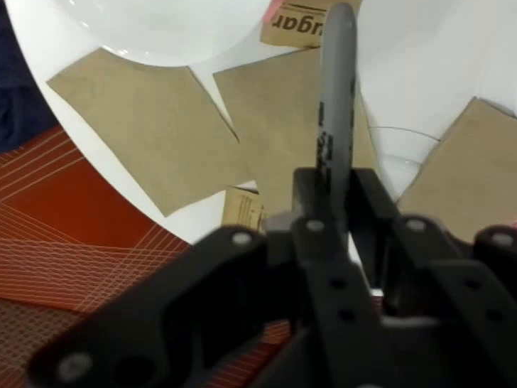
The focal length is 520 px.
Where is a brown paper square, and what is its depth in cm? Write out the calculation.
Position in the image: (148, 109)
Edge pixels: (96, 51), (219, 191)
Apparent size = sqrt((219 - 96)**2 + (191 - 51)**2) = 186 px
Real size ~ 16.3 cm
Depth = focal length * real size / apparent size = 520 * 16.3 / 186 = 45.6 cm
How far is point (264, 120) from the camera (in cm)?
42.6
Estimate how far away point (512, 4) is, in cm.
35.8
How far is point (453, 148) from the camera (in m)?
0.424
